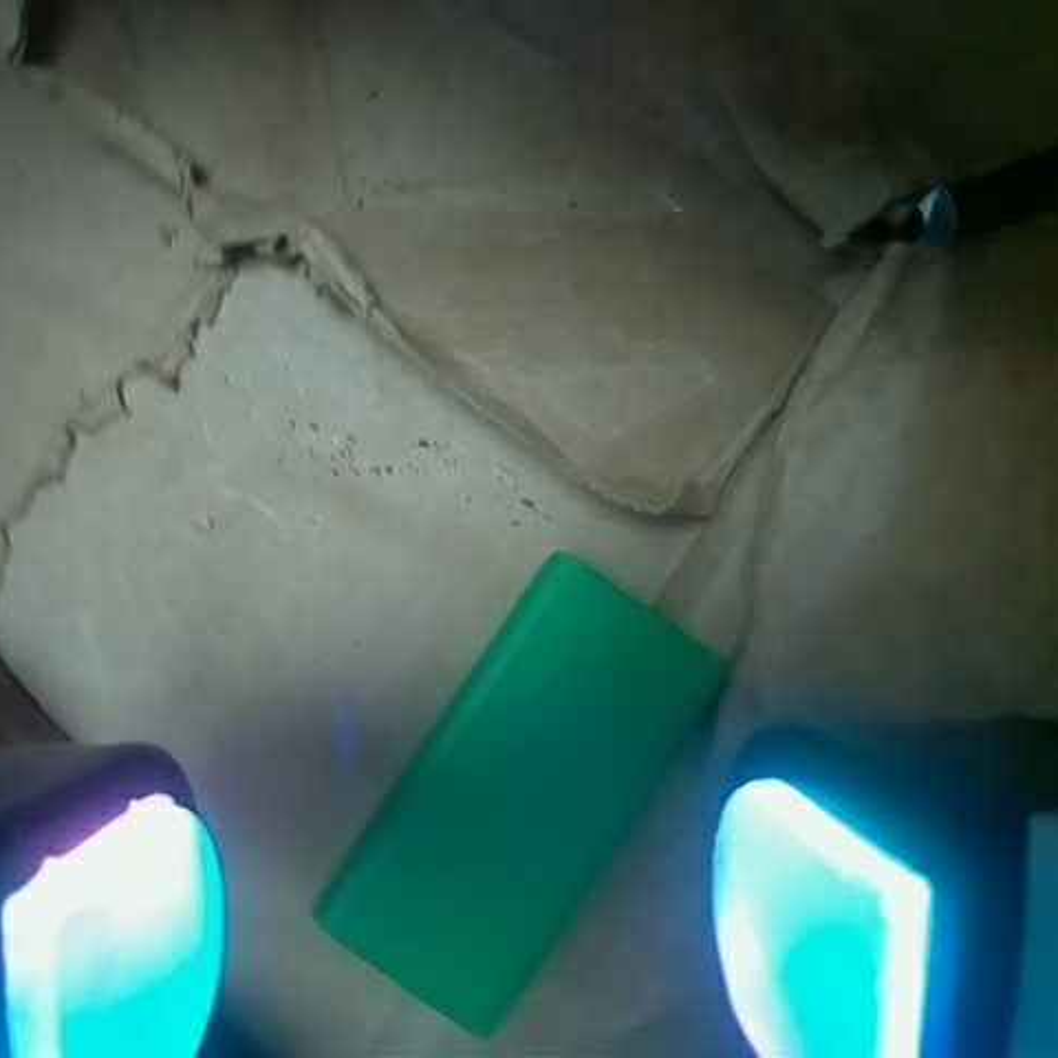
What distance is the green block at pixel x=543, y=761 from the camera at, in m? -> Approx. 0.103 metres.
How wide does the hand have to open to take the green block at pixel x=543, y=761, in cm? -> Approx. 3.1 centimetres.
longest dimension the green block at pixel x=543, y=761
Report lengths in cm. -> Approx. 6.4 centimetres.
